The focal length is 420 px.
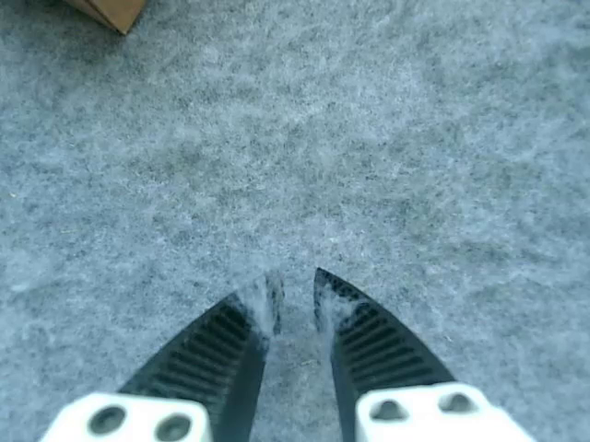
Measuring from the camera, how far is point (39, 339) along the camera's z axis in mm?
141

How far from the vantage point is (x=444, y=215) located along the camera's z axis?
0.424 feet

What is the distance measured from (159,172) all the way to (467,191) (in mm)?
100

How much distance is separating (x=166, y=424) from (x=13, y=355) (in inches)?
3.99

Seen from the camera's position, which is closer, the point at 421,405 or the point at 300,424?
the point at 421,405

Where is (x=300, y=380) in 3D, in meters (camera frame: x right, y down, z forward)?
(0.002, 0.050, 0.131)

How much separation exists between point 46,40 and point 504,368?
18.6 cm

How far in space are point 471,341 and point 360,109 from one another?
80 mm

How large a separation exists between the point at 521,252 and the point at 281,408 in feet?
0.288

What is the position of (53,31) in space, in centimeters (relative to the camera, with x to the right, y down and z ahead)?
(-8.5, -6.7, 14.7)

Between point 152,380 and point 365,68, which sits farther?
point 365,68

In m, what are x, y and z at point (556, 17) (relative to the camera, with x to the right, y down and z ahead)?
(0.081, -0.063, 0.129)

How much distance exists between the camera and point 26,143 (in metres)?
0.145

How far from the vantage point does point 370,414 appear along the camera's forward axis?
0.242 feet

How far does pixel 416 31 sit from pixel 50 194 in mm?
133

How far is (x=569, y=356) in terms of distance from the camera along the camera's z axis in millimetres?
123

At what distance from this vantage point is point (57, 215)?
14.3 centimetres

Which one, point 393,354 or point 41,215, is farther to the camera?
point 41,215

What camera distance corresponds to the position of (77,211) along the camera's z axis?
142 millimetres

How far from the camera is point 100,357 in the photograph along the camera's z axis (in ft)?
0.454

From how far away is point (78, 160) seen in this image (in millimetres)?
143
